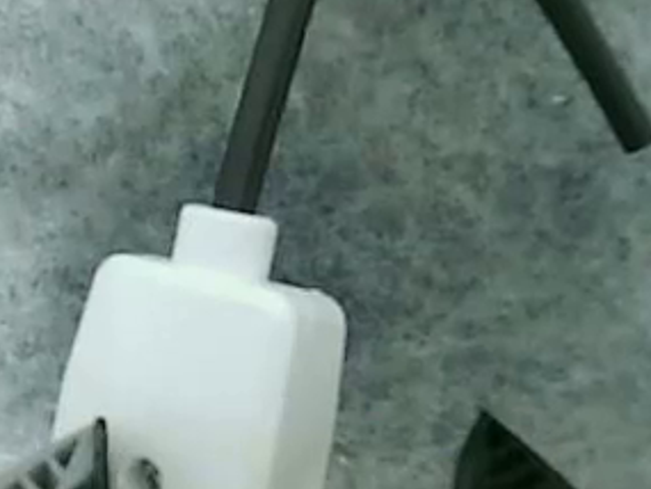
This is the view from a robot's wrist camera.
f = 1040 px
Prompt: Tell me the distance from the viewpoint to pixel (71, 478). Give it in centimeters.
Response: 10.2 cm.

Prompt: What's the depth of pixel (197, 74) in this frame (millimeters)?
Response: 119 mm.

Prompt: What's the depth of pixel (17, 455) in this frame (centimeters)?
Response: 12.3 cm.

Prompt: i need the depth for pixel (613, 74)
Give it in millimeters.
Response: 120 mm.

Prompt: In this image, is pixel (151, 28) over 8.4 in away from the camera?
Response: Nope.

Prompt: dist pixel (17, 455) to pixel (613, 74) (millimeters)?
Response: 82 mm.

